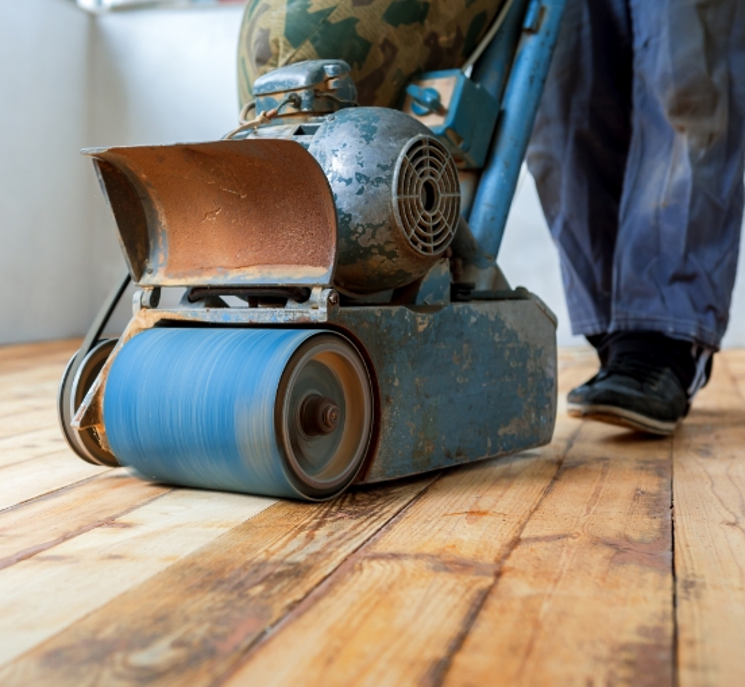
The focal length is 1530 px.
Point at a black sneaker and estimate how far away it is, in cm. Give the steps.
Location: (643, 382)
Edge pixels: (568, 409), (710, 359)
Span in pixels = √((710 - 568)² + (409 - 359)²) = 151 px
Physical span ≈ 21.1 cm
Distance from the camera = focal length × physical span / span in pixels = 1530 × 21.1 / 151 = 213.8 cm
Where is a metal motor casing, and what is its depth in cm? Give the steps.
Location: (386, 197)
Edge pixels: (373, 108), (398, 286)
Span in pixels = √((398 - 373)² + (286 - 108)²) = 180 px
Physical span ≈ 19.8 cm
Distance from the camera = focal length × physical span / span in pixels = 1530 × 19.8 / 180 = 168.3 cm
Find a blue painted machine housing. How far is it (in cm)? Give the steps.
Location: (455, 114)
Edge pixels: (421, 74), (487, 151)
Span in pixels = √((487 - 421)² + (151 - 74)²) = 101 px
Physical span ≈ 12.8 cm
Distance from the camera = focal length × physical span / span in pixels = 1530 × 12.8 / 101 = 193.9 cm
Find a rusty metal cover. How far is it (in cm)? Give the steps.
Location: (222, 213)
Edge pixels: (105, 192), (335, 227)
Span in pixels = √((335 - 105)² + (227 - 192)²) = 233 px
Physical span ≈ 26.1 cm
Distance from the camera = focal length × physical span / span in pixels = 1530 × 26.1 / 233 = 171.4 cm
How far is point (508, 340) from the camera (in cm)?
184.5
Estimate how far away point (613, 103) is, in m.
2.360
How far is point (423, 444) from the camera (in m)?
1.743
